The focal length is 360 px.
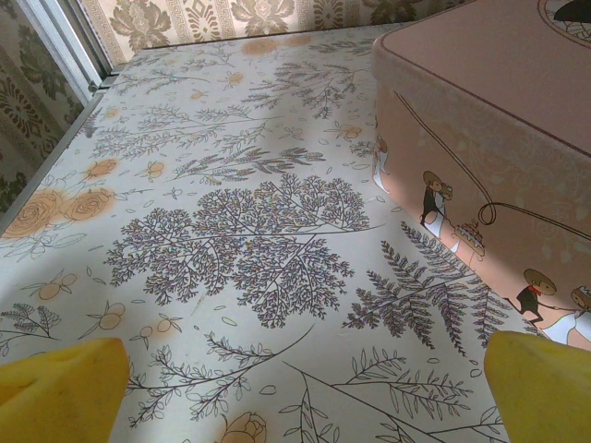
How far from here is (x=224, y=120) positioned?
0.296 m

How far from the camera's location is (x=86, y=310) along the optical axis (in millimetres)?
191

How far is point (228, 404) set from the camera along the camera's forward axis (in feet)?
0.498

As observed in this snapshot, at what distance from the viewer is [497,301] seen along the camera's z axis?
168 millimetres

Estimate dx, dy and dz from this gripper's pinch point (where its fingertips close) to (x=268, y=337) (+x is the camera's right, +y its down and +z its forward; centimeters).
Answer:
(-1.6, 2.0, 7.6)

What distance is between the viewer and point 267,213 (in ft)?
0.727

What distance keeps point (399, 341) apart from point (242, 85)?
10.47 inches

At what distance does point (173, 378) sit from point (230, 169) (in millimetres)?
142

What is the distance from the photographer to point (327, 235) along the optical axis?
205 mm

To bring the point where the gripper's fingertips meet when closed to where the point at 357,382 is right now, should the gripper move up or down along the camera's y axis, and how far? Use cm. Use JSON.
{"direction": "down", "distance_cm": 3.4}

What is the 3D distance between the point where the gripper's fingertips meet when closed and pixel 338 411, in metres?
0.068

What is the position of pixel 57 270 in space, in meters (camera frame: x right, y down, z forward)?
(-0.143, 0.029, 0.211)

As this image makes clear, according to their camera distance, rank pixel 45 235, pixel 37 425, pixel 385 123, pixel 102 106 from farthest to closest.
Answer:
pixel 102 106
pixel 45 235
pixel 385 123
pixel 37 425

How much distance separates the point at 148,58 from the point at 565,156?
0.414 metres

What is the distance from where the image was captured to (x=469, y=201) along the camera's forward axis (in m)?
0.157

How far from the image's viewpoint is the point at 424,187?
7.21 inches

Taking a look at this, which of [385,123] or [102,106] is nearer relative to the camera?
[385,123]

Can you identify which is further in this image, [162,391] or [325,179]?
[325,179]

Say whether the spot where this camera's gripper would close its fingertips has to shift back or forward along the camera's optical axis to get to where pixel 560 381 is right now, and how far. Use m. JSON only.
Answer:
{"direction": "back", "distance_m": 0.026}

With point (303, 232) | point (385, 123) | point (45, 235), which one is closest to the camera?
point (385, 123)

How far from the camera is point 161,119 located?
309mm

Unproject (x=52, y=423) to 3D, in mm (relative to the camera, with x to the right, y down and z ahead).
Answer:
(-47, 39, 68)

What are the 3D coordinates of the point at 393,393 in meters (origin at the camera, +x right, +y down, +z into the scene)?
(0.039, 0.071, 0.147)

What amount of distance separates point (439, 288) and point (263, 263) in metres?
0.091

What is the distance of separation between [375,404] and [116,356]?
10.3 centimetres

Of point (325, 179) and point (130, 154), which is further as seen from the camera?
point (130, 154)
